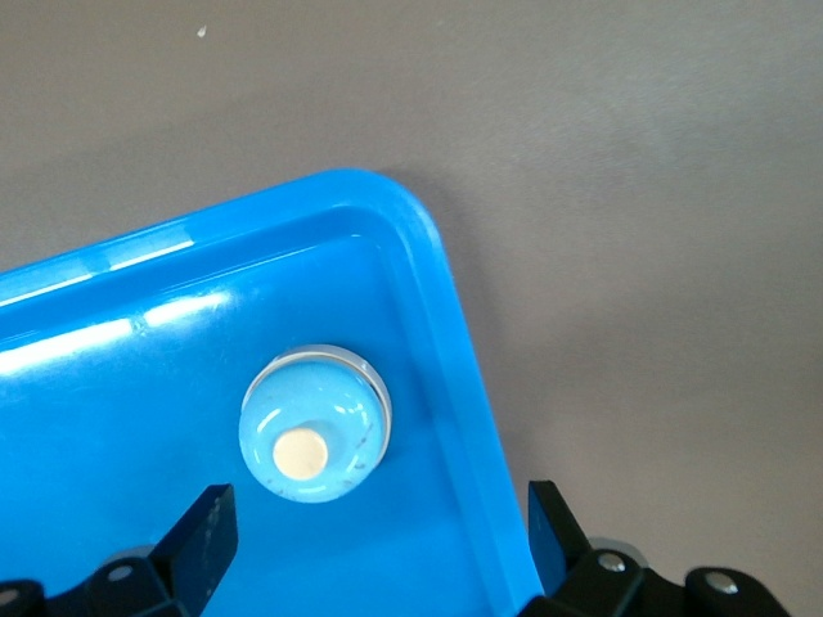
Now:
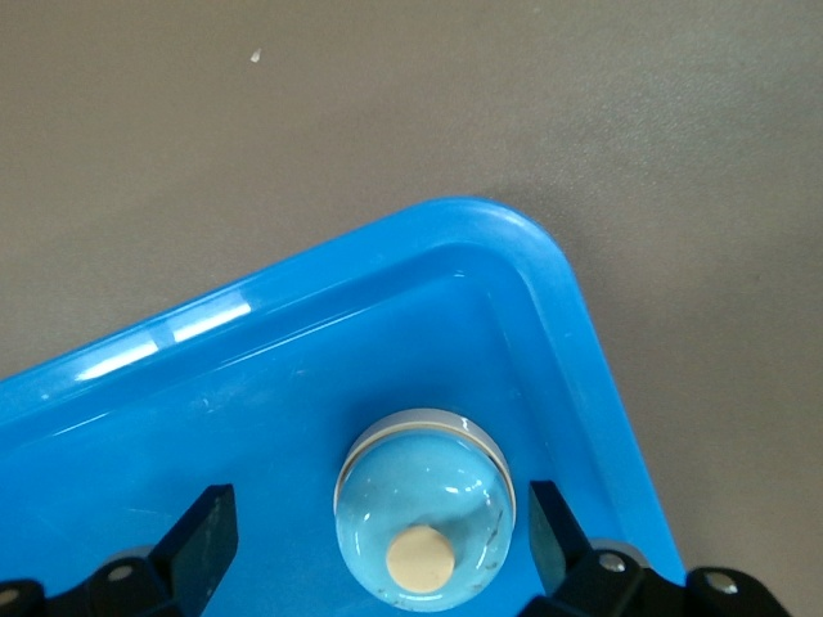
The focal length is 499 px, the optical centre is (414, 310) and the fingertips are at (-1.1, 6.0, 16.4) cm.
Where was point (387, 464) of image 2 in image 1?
[286, 382]
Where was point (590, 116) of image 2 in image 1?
[477, 115]
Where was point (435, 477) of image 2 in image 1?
[324, 395]
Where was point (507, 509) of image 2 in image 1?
[379, 425]
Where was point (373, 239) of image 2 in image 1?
[286, 196]
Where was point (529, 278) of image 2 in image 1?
[408, 242]
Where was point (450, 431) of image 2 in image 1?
[343, 363]
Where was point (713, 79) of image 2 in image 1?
[574, 97]
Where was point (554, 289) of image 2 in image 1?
[428, 254]
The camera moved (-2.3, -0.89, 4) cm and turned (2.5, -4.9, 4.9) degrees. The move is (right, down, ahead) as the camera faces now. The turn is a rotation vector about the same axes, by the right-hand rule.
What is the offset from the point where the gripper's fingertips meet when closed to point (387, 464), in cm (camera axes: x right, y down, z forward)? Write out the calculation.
Same point in image 1: (286, 382)
Lens distortion: small
Corrected for the turn = (286, 382) rotated by (-2.5, 4.9, -4.9) degrees = (337, 412)
Parallax in y = 412 - 464 = -52 px
Pixels from centre = 412 - 310 = 102 px
Depth = (focal length * move down - pixels from centre * move ahead) / parallax = (499 * (-0.89) - 102 * 4) / (-52) = (-444.11 - 408) / (-52) = -852.11 / (-52) = 16.4 cm
Right of the camera = (x - centre x) * depth / focal length = (387 - 414) * 16.4 / 499 = -0.9 cm
Down from the camera = (y - centre y) * depth / focal length = (464 - 310) * 16.4 / 499 = 5.1 cm
Offset = (right, down, depth) - fingertips = (-0.9, 5.1, 16.4) - (-1.1, 6.0, 16.4) = (0.2, -0.9, 0.0) cm
Would closing now pinch that exact spot? yes
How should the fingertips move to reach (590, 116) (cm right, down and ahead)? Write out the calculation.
Same point in image 1: (477, 115)
Lens distortion: small
Corrected for the turn = (477, 115) rotated by (-2.5, 4.9, -4.9) degrees = (503, 131)
Parallax in x = 503 - 590 = -87 px
Pixels from centre = 503 - 414 = 89 px
Depth = (focal length * move right - pixels from centre * move ahead) / parallax = (499 * (-2.3) - 89 * 4) / (-87) = (-1147.7 - 356) / (-87) = -1503.7 / (-87) = 17.3 cm
Right of the camera = (x - centre x) * depth / focal length = (590 - 414) * 17.3 / 499 = 6.1 cm
Down from the camera = (y - centre y) * depth / focal length = (116 - 310) * 17.3 / 499 = -6.7 cm
Offset = (right, down, depth) - fingertips = (6.1, -6.7, 17.3) - (-1.1, 6.0, 16.4) = (7.2, -12.7, 0.9) cm
Would closing now pinch that exact spot? no
